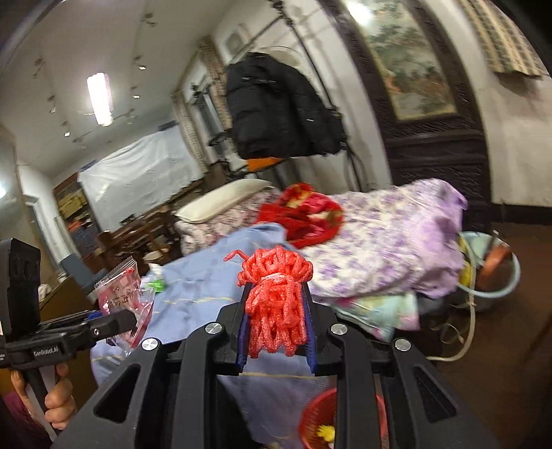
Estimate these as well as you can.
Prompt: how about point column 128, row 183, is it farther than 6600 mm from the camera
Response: nope

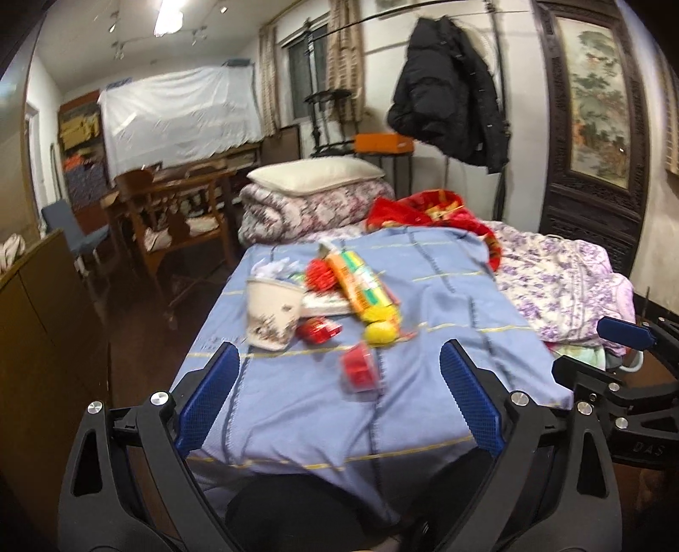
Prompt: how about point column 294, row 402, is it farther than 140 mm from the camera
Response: yep

